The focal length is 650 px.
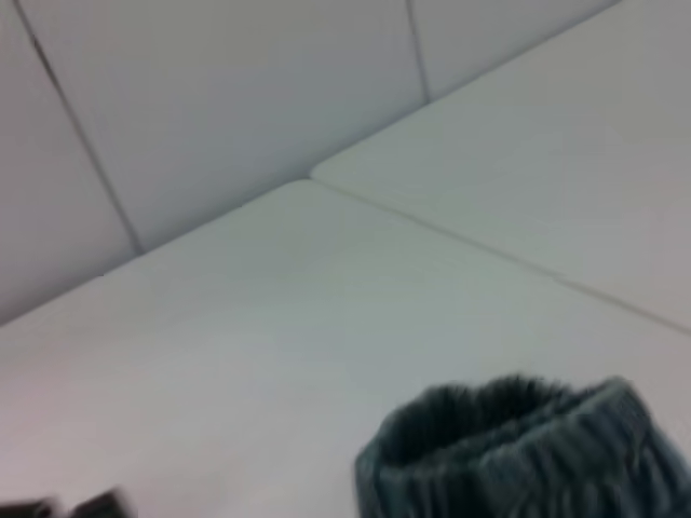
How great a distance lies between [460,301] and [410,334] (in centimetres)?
4.5

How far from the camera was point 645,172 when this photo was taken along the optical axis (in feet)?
1.77

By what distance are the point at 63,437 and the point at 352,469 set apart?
0.21 metres

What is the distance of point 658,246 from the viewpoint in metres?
0.46

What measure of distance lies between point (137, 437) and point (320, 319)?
0.15 m

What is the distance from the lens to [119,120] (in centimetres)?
63.7

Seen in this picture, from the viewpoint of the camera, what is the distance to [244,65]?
0.68 m

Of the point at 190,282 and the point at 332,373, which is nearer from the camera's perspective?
the point at 332,373

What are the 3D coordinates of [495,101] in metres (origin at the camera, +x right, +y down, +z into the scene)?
(0.163, -0.182, 0.748)

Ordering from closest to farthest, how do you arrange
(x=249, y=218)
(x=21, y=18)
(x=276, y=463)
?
(x=276, y=463)
(x=21, y=18)
(x=249, y=218)

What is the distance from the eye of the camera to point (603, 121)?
63.5cm

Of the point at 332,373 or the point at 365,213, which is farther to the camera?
the point at 365,213

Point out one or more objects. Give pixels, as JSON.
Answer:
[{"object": "waist", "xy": [518, 447]}]

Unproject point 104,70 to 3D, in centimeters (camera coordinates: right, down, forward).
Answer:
(-23.0, -17.8, 61.4)

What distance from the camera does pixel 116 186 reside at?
0.66m

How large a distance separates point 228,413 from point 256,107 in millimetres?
385

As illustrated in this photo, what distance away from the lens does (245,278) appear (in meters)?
0.57

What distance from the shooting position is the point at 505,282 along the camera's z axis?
0.47 m
